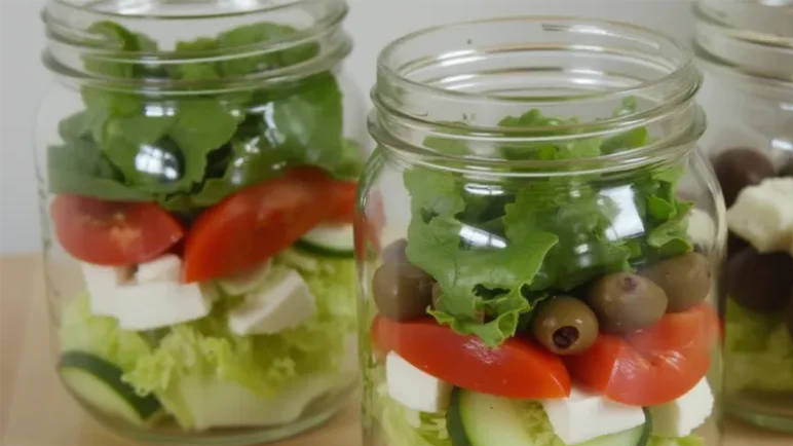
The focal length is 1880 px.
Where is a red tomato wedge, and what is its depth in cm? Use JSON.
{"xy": [475, 360], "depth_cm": 43.1}
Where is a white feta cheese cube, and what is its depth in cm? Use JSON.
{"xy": [160, 304], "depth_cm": 49.5}
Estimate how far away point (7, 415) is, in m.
0.545
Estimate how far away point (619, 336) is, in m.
0.434
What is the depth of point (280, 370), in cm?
51.4
